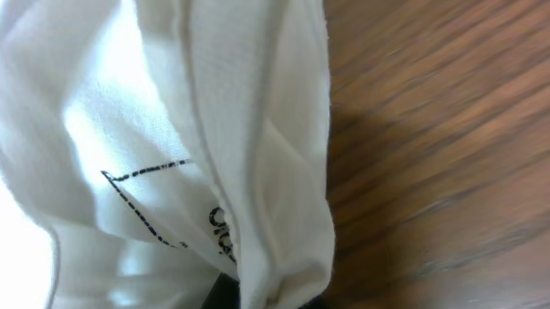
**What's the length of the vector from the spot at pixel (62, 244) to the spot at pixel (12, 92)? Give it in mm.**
80

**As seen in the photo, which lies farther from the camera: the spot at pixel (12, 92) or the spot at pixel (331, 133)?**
spot at pixel (12, 92)

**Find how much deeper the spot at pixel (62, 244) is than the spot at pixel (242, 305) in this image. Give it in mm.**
68

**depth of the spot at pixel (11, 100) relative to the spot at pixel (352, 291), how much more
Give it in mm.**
49

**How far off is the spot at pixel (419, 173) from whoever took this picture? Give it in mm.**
97

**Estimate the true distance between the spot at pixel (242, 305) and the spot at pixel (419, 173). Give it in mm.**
66

